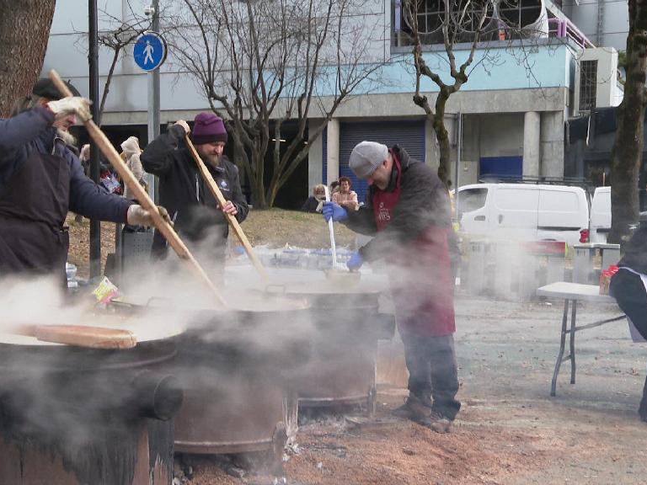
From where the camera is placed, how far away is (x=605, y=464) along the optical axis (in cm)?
473

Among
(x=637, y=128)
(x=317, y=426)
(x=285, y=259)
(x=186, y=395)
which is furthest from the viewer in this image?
(x=637, y=128)

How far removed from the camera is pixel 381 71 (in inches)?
923

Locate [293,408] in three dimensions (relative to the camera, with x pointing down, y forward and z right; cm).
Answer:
(91, 457, -16)

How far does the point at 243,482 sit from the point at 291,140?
22.0 metres

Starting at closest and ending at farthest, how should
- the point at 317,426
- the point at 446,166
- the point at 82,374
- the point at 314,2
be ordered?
the point at 82,374
the point at 317,426
the point at 446,166
the point at 314,2

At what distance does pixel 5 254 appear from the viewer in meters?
3.69

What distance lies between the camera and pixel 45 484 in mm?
2813

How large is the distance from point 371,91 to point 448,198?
18981 millimetres

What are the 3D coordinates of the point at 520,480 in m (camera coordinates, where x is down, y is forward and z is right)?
(1.24, 4.38, 1.02)

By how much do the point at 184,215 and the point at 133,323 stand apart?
1.85m

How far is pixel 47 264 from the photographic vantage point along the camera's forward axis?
3860 millimetres

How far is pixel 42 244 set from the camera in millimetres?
3813

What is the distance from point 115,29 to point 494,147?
11.4 m

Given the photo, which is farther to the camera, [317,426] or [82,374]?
[317,426]

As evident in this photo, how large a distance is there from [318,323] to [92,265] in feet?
13.3

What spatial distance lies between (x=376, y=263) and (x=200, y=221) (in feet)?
3.90

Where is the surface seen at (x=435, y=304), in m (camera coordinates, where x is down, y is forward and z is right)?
(0.38, 5.13, 0.68)

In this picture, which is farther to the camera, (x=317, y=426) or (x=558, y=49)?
(x=558, y=49)

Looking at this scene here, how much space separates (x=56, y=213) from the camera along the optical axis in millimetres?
3878

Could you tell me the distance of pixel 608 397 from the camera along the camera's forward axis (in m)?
6.35

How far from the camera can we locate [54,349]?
273cm

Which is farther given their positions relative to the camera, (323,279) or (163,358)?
(323,279)
